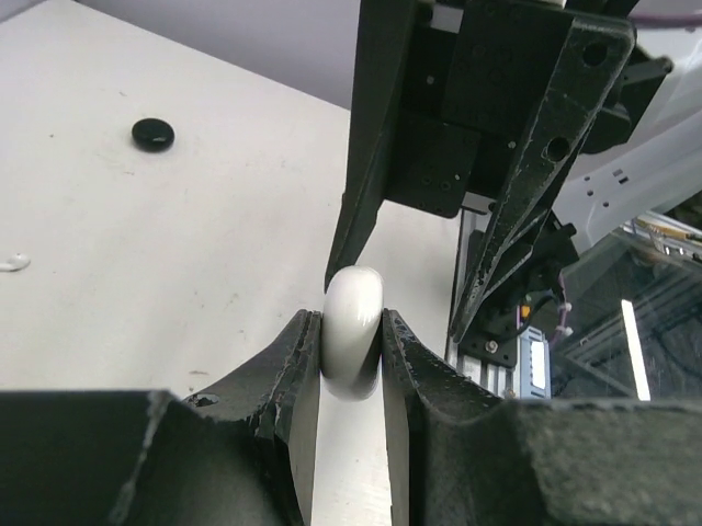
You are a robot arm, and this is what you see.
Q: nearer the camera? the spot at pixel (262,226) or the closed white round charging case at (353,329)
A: closed white round charging case at (353,329)
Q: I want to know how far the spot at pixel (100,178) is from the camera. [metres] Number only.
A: 0.489
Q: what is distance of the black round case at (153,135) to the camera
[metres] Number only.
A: 0.526
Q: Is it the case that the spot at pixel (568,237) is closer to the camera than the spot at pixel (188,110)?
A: yep
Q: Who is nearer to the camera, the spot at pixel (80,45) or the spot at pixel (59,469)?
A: spot at pixel (59,469)
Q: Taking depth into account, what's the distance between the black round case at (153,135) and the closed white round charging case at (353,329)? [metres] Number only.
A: 0.495
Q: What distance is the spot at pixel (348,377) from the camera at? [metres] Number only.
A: 0.138
